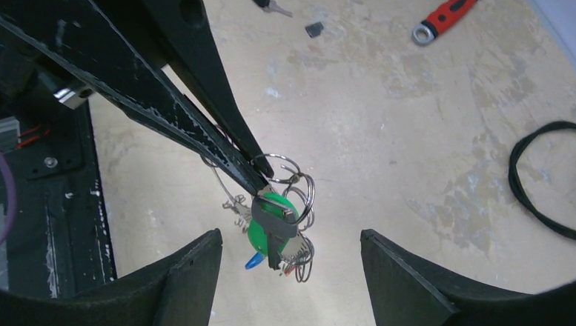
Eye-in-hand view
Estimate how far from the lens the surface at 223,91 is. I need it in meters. about 0.124 m
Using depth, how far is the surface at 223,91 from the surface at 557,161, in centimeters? about 50.3 cm
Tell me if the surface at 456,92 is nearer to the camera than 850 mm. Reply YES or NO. YES
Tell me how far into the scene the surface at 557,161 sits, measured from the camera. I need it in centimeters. about 43.1 cm
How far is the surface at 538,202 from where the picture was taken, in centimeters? about 41.1 cm
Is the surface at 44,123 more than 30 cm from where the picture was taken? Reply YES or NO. YES
